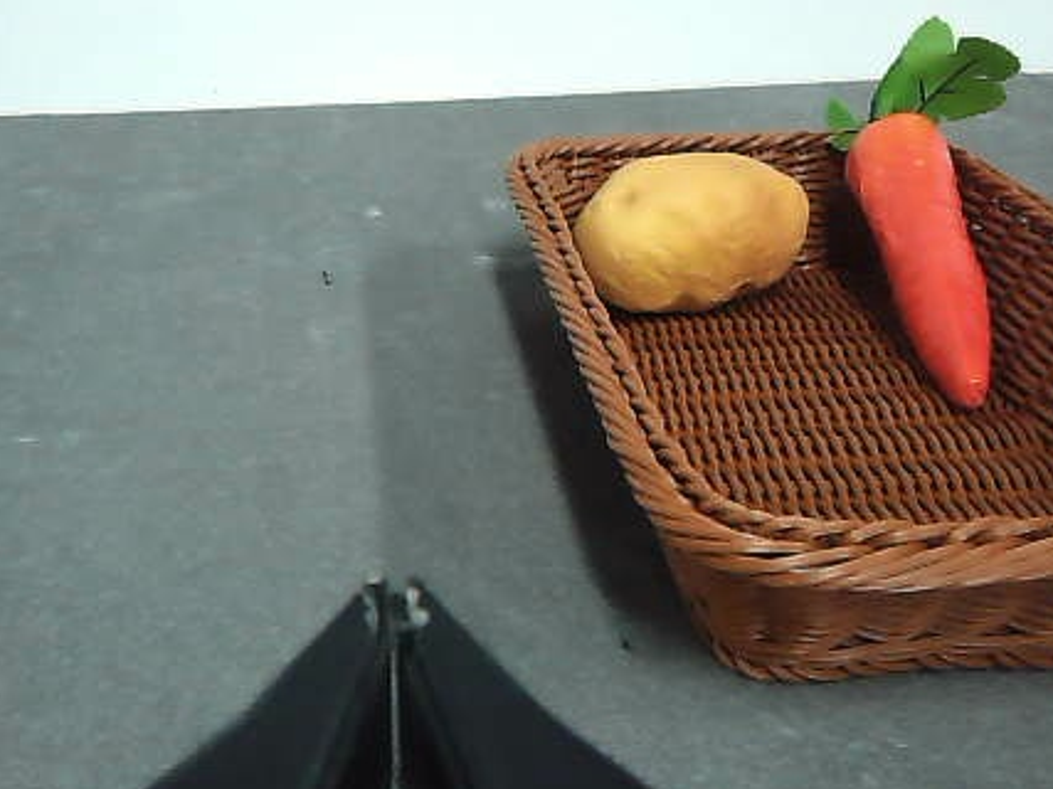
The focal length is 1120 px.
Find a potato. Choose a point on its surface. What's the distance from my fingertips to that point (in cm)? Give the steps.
Where the fingertips would meet: pixel (392, 617), depth ≈ 13.3 cm
Potato: pixel (684, 230), depth ≈ 42.5 cm
Ahead = object depth − fingertip depth = 42.5 − 13.3 = 29.2 cm
Right of the fingertips ≈ 11.0 cm
Down from the fingertips ≈ -8.8 cm
Distance = √(ahead² + right² + down²) = √(29.2² + 11.0² + (-8.8)²) = 32.4 cm
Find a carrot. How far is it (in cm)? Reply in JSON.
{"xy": [898, 161], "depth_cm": 44.5}
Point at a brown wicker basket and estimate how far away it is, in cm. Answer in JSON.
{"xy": [854, 523], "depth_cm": 24.4}
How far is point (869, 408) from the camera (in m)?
0.39
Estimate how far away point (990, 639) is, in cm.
28.5
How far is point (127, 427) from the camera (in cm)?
40.6
